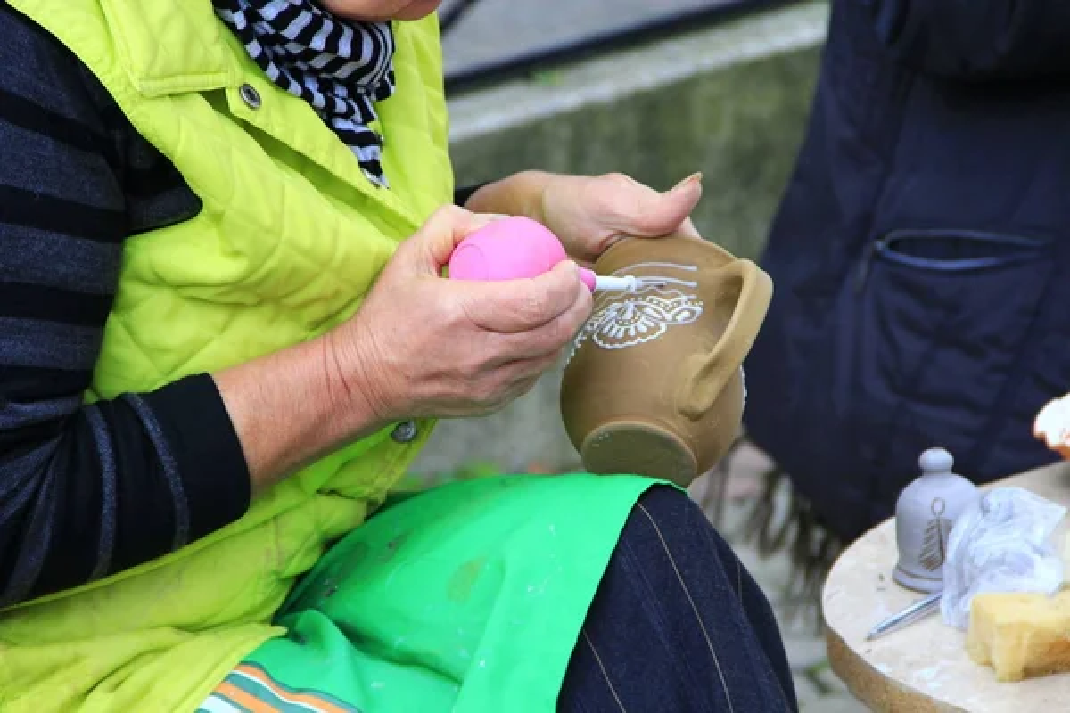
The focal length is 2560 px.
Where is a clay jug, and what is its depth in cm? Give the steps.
Position in the image: (664, 359)
Edges: (621, 473), (707, 241)
Apparent size = sqrt((707 - 621)^2 + (473 - 241)^2) = 247 px
Real size ≈ 12.7 cm
Distance from the camera = focal length * real size / apparent size = 2560 * 12.7 / 247 = 131.6 cm
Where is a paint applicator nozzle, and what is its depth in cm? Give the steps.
Position in the image: (616, 282)
Edges: (580, 278), (664, 286)
Apparent size = sqrt((664 - 580)^2 + (286 - 278)^2) = 84 px
Real size ≈ 4.2 cm
Distance from the camera = focal length * real size / apparent size = 2560 * 4.2 / 84 = 128.0 cm
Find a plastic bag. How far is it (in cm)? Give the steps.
Position in the image: (1001, 551)
Edges: (940, 608), (1054, 503)
Apparent size = sqrt((1054 - 940)^2 + (608 - 503)^2) = 155 px
Real size ≈ 8.3 cm
Distance from the camera = focal length * real size / apparent size = 2560 * 8.3 / 155 = 137.1 cm
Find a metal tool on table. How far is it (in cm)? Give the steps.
Position in the image: (906, 615)
Edges: (865, 639), (942, 594)
Apparent size = sqrt((942 - 865)^2 + (639 - 594)^2) = 89 px
Real size ≈ 4.8 cm
Distance from the camera = focal length * real size / apparent size = 2560 * 4.8 / 89 = 138.1 cm
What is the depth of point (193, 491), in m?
1.198
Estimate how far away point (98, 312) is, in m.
1.185
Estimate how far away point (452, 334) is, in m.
1.220
